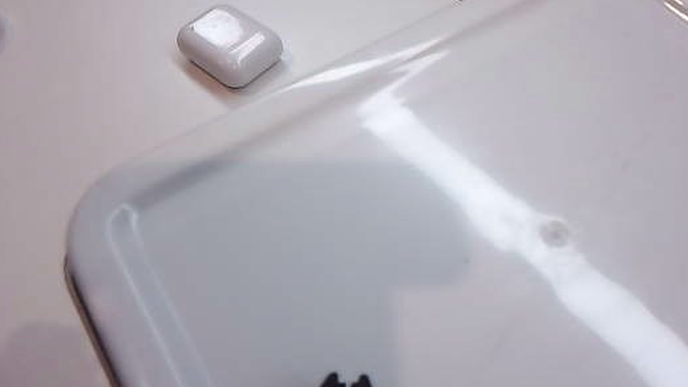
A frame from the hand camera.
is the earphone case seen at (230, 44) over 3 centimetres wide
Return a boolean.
true
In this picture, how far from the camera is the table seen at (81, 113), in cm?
Its depth is about 34.4 centimetres.
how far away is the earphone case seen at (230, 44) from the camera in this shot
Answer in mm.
Its depth is about 347 millimetres.
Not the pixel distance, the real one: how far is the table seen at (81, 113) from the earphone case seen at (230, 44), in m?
Approximately 0.092 metres.
